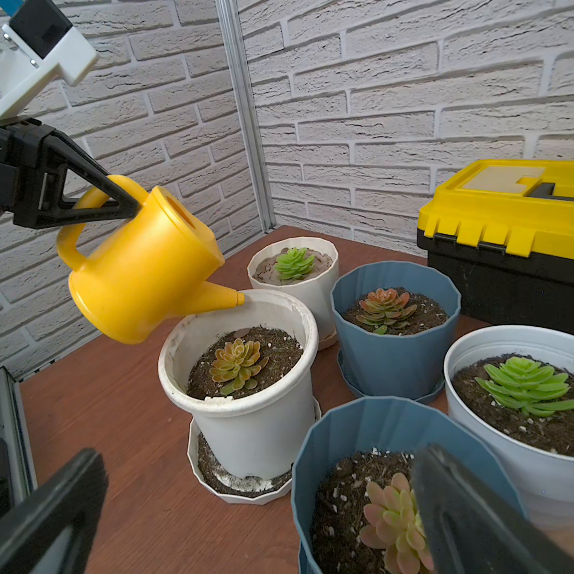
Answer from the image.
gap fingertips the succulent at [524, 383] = 10.6 inches
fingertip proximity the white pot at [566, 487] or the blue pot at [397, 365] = the white pot
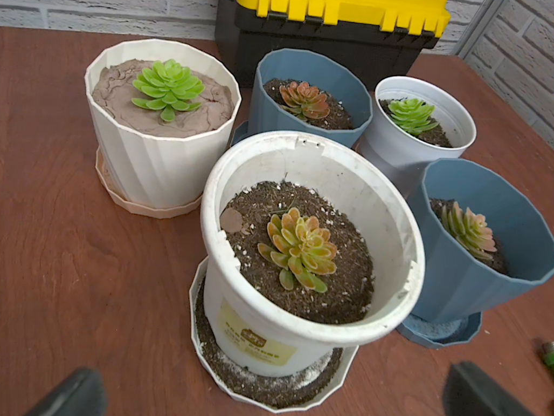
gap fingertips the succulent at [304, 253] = 7.0 inches
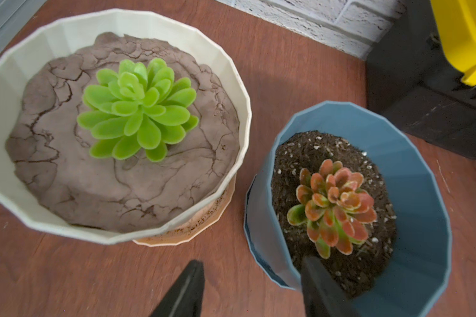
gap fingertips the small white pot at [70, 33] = 6.7 inches
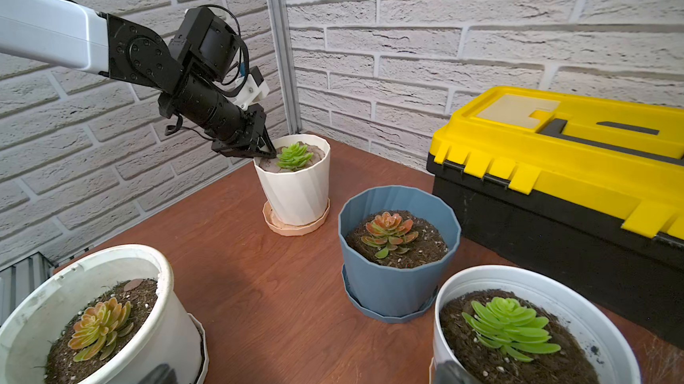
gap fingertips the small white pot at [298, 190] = 14.6 inches
